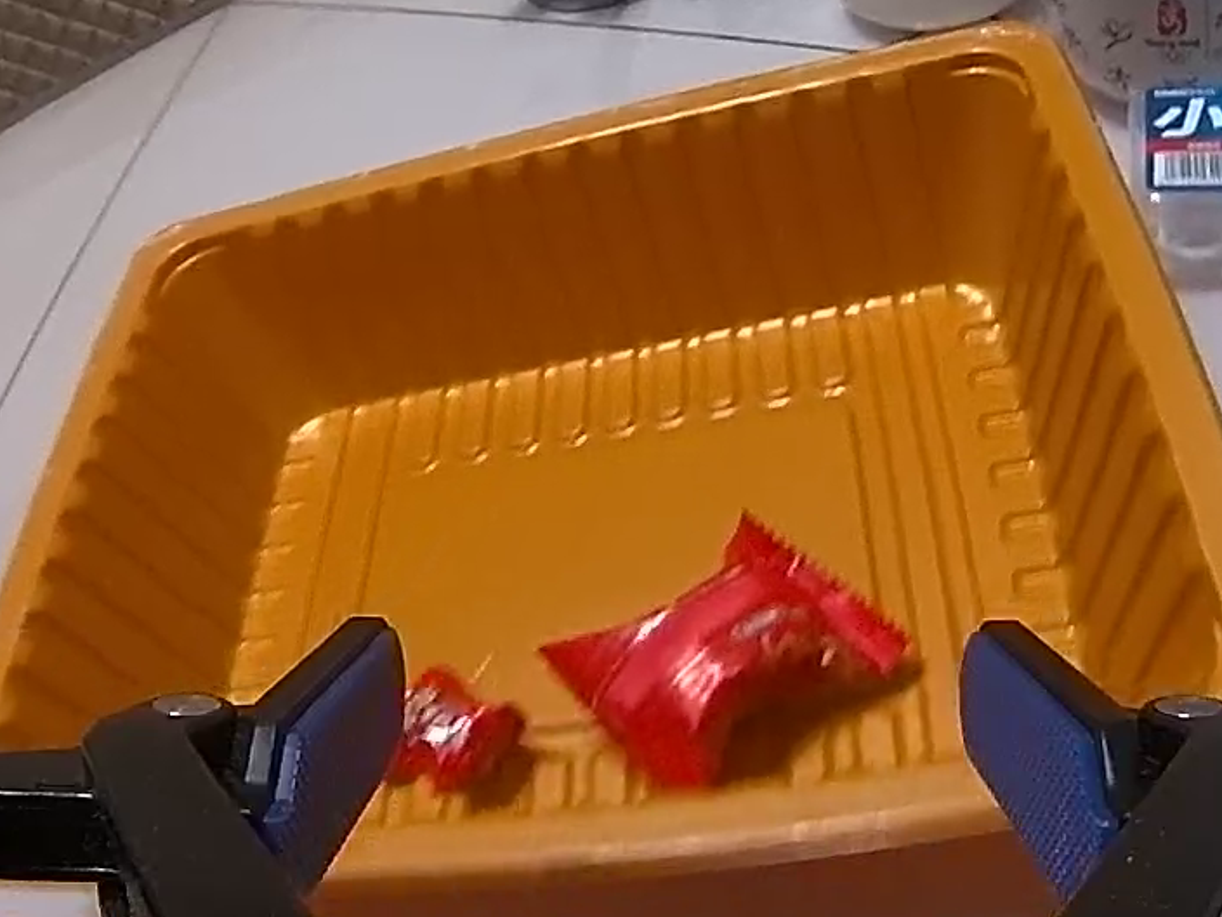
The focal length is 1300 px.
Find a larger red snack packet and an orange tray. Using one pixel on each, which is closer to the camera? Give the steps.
Larger red snack packet: at (768, 624), depth ≈ 26.8 cm
Orange tray: at (488, 396), depth ≈ 38.3 cm
Comparison: 26.8 < 38.3
Closer: larger red snack packet
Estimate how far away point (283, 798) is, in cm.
9.3
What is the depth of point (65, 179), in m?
0.576
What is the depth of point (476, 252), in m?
0.366
